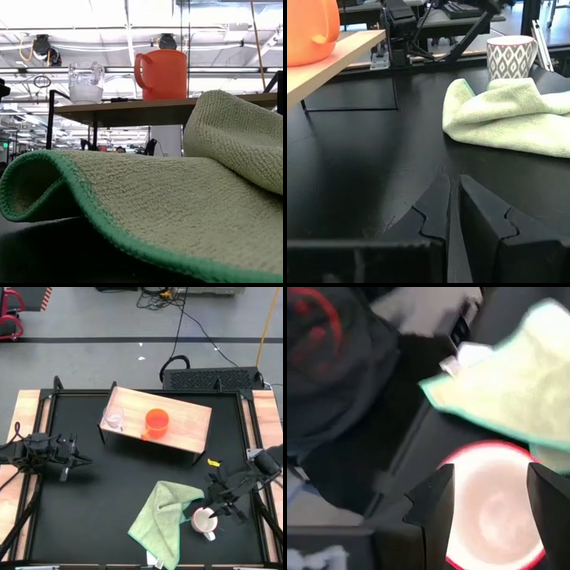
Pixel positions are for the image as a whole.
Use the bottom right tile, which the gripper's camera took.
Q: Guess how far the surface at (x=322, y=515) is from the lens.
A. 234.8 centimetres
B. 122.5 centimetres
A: B
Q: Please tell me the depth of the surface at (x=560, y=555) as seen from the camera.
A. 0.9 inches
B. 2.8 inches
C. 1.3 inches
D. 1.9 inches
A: B
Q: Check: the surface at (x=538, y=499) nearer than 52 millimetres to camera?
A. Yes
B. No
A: B
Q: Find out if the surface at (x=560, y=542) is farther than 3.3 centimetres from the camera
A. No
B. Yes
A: B
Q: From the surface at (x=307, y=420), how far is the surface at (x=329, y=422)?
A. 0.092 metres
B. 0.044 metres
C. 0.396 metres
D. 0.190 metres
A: B
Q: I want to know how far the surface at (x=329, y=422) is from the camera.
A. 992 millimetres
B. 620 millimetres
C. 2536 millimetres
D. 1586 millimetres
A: B
